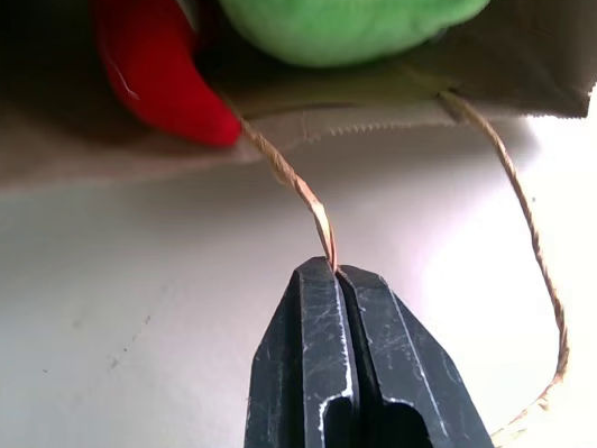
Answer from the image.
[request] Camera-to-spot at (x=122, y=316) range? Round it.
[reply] Estimated at 6 inches.
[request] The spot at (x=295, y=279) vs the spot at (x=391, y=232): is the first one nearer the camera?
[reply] Yes
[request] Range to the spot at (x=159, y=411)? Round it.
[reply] About 5 inches from the camera.
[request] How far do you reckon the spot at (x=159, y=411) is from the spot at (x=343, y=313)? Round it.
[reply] ~3 inches
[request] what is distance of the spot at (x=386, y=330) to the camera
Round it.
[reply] It's roughly 3 inches from the lens.
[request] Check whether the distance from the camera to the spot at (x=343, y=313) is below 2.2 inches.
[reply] No
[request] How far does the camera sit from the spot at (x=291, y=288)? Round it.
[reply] 3 inches from the camera.
